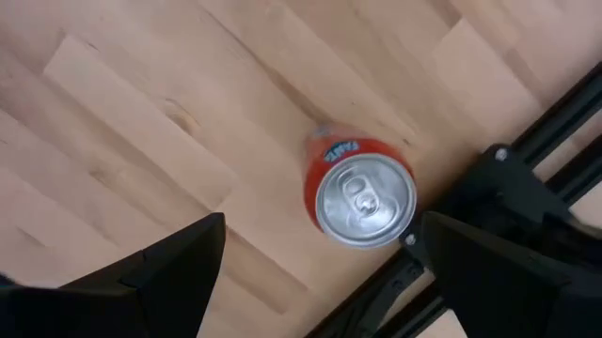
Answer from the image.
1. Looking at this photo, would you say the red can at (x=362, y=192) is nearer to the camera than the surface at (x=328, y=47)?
yep
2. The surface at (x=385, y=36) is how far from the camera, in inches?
~10.0 in
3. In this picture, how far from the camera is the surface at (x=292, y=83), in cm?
~26.2 cm
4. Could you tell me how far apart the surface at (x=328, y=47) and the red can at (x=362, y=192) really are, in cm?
~15.1 cm
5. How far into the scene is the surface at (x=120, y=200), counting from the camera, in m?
~0.288 m
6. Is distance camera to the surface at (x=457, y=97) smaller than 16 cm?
nope
